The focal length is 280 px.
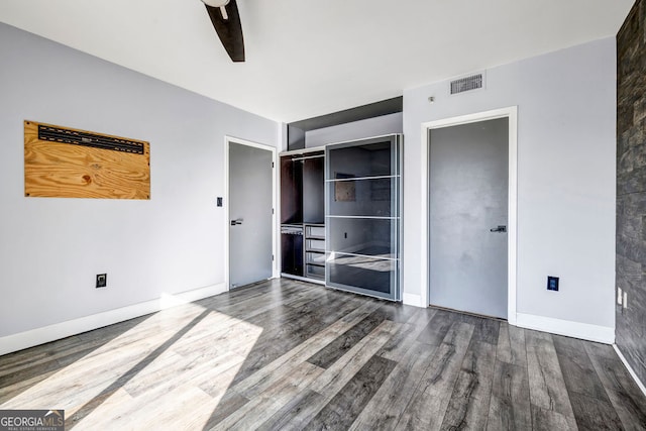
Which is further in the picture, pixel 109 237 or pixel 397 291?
pixel 397 291

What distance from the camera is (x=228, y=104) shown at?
3.96 meters

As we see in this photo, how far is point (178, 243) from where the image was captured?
3414mm

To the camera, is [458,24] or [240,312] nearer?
[458,24]

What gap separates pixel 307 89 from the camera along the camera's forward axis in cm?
348

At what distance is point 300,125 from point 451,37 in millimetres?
2973

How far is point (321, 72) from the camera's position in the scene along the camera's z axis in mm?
3047

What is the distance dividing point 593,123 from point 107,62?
456 cm

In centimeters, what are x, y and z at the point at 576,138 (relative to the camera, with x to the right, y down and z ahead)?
(227, -69, 253)

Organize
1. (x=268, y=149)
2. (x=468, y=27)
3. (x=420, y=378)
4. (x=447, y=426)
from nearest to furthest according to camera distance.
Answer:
(x=447, y=426) → (x=420, y=378) → (x=468, y=27) → (x=268, y=149)

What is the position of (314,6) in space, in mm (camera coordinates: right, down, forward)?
(-62, -1516, 2053)

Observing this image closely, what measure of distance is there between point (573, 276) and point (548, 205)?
0.66 metres

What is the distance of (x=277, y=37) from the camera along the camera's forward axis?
2.41 m

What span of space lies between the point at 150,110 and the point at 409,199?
10.3 feet

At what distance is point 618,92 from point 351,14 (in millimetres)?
2290

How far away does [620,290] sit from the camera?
2.26 metres

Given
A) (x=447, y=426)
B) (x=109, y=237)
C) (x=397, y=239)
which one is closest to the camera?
(x=447, y=426)

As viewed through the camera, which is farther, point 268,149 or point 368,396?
point 268,149

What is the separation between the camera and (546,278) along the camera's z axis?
2.68 metres

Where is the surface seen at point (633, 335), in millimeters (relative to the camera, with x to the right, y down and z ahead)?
(2171, 840, 1979)

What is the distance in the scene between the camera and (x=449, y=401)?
1708mm

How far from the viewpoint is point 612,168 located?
240 cm

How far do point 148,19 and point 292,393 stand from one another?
2892 mm
